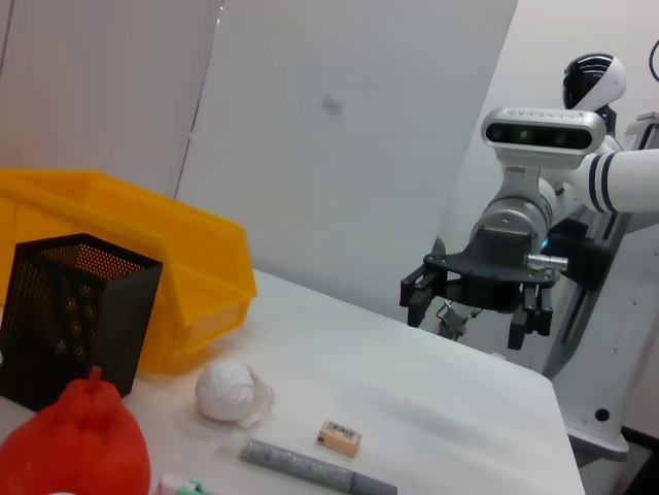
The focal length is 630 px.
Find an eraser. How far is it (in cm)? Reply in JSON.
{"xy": [340, 437], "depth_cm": 49.7}
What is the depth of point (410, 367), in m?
0.726
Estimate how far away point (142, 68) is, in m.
0.761
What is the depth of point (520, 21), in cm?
232.3
